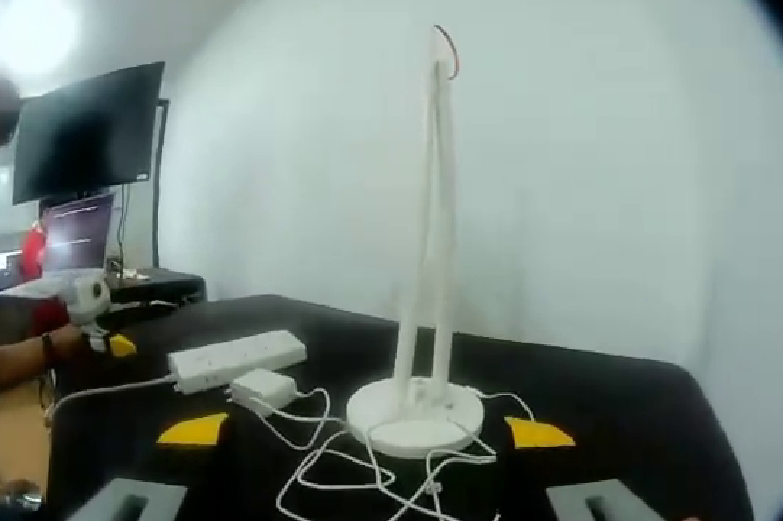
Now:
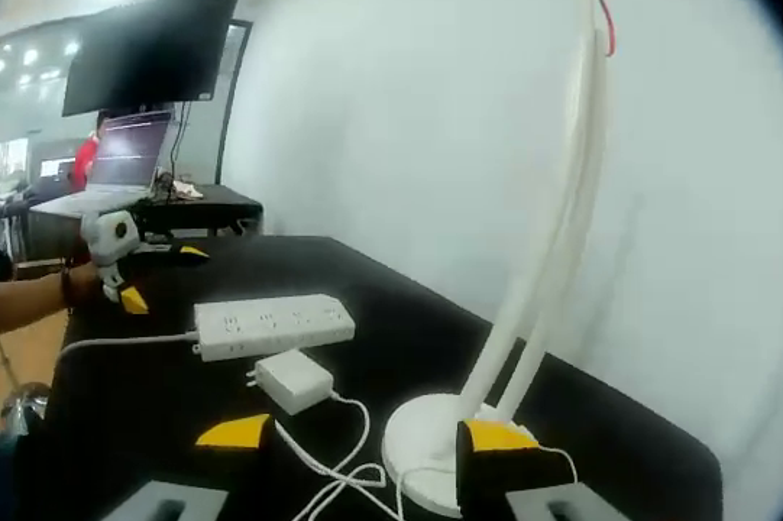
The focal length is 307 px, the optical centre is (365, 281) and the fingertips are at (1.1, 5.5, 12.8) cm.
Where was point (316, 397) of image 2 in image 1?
[283, 398]
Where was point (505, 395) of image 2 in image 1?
[435, 367]
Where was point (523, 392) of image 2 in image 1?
[447, 361]
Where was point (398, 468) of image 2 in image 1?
[363, 429]
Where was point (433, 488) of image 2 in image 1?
[395, 437]
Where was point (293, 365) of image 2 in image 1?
[259, 378]
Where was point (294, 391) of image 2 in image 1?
[263, 394]
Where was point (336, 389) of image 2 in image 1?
[299, 389]
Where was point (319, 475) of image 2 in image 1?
[297, 450]
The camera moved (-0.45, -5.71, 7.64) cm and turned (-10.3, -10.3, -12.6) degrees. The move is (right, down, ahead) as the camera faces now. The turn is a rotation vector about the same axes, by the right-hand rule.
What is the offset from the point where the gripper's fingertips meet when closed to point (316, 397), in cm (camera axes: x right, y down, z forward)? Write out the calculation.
Same point in image 1: (283, 398)
Lens distortion: small
Corrected for the turn = (283, 398) rotated by (10.3, 10.3, 12.6) degrees = (326, 323)
Parallax in y = 323 - 397 = -74 px
Pixels from centre = 323 - 281 = 42 px
Depth = (focal length * move down - pixels from centre * move ahead) / parallax = (307 * (-5.71) - 42 * 7.64) / (-74) = (-1752.97 - 320.88) / (-74) = -2073.85 / (-74) = 28.0 cm
Right of the camera ≈ -4.8 cm
Down from the camera ≈ 11.3 cm
From the fingertips = (right, down, depth) - fingertips = (-4.8, 11.3, 28.0) - (1.1, 5.5, 12.8) = (-5.9, 5.8, 15.2) cm
If I closed now, would that point be between the fingertips? no
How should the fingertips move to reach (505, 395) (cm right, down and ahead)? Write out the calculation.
Same point in image 1: (435, 367)
Lens distortion: too large to triangulate
Depth ≈ 23.2 cm
Right of the camera ≈ 12.1 cm
Down from the camera ≈ 9.9 cm
From the fingertips = (right, down, depth) - fingertips = (12.1, 9.9, 23.2) - (1.1, 5.5, 12.8) = (11.0, 4.4, 10.4) cm
If I closed now, would that point be between the fingertips? no
